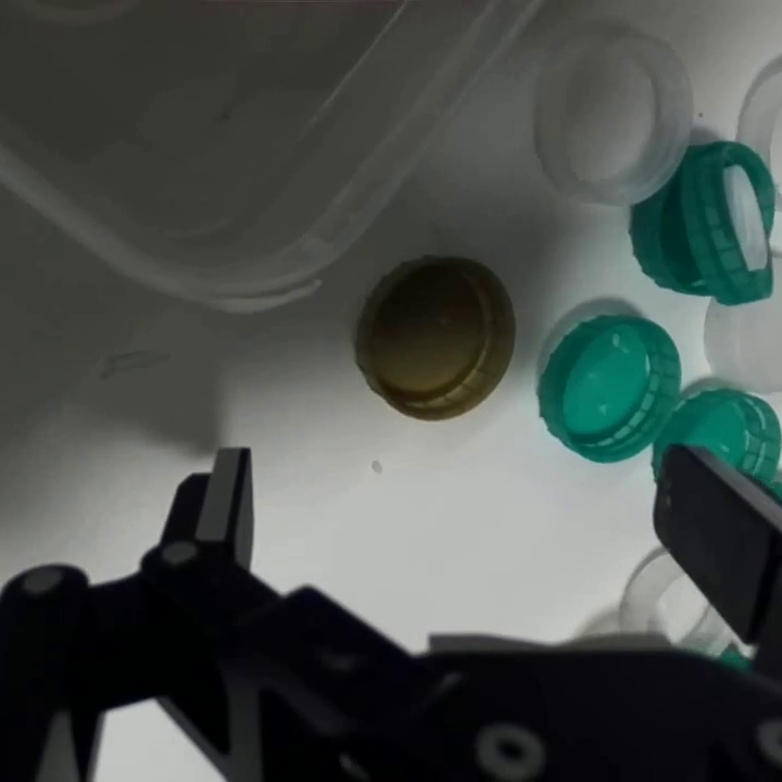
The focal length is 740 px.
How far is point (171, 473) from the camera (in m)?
0.173
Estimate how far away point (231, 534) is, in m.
0.122
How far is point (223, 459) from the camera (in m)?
0.151
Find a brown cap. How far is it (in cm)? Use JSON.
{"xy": [436, 329], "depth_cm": 18.6}
